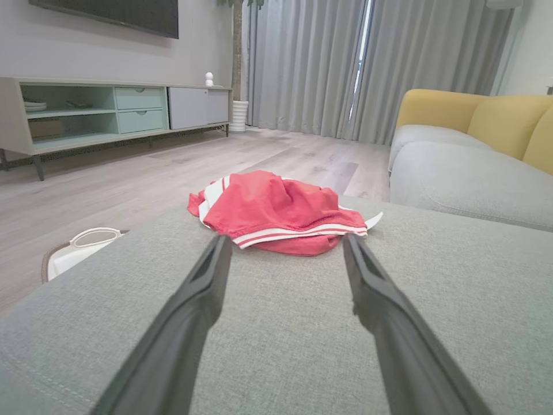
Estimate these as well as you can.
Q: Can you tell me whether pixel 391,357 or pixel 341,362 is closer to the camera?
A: Pixel 391,357.
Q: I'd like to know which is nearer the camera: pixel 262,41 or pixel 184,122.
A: Pixel 184,122.
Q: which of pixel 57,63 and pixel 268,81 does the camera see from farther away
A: Pixel 268,81.
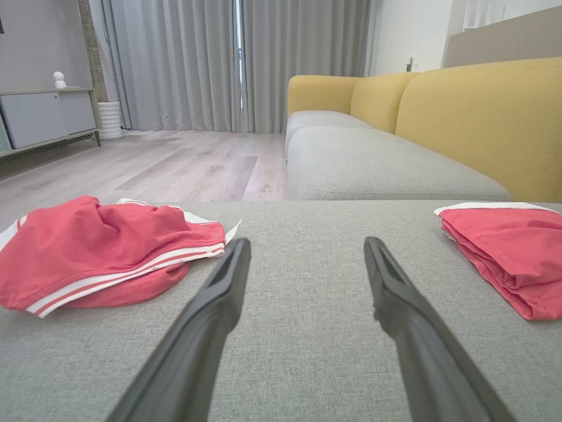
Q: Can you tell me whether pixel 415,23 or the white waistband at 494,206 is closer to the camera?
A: The white waistband at 494,206.
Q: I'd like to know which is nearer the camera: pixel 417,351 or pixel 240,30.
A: Pixel 417,351.
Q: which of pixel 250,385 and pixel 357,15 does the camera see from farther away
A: Pixel 357,15.
